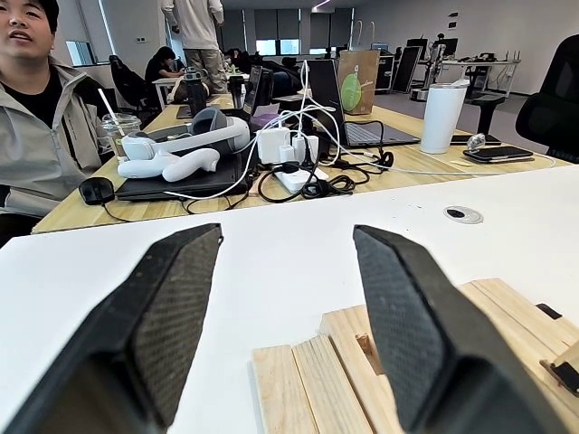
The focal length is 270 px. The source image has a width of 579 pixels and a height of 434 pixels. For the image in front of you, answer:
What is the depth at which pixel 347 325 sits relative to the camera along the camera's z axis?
9.90 inches

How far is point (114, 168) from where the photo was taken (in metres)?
0.73

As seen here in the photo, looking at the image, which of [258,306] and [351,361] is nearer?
[351,361]

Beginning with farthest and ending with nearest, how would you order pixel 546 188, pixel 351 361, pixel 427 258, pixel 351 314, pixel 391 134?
pixel 391 134 → pixel 546 188 → pixel 351 314 → pixel 351 361 → pixel 427 258

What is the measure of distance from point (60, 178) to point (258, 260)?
847 mm

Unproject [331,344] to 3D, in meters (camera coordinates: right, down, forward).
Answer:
(0.039, 0.106, 0.243)

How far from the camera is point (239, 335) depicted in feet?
0.90

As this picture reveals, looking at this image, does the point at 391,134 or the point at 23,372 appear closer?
the point at 23,372

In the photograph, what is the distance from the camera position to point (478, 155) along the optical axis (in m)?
0.70

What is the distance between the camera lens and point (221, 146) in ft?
2.17

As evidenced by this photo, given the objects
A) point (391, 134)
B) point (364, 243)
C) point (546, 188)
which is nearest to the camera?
point (364, 243)

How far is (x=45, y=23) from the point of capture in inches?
28.00

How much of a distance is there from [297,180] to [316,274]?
0.27m

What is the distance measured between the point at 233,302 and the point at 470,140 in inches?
31.42

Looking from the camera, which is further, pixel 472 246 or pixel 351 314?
pixel 472 246

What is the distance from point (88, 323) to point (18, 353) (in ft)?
1.06

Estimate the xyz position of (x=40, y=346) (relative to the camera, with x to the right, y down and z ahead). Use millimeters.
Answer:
(-245, 122, 269)

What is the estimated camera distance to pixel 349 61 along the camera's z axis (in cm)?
125.4

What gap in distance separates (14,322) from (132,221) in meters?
0.22

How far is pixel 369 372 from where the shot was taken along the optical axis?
21.6 cm

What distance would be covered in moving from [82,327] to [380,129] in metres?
1.06

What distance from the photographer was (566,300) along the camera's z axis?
0.30 metres

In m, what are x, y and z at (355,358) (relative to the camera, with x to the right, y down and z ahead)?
(0.056, 0.111, 0.226)
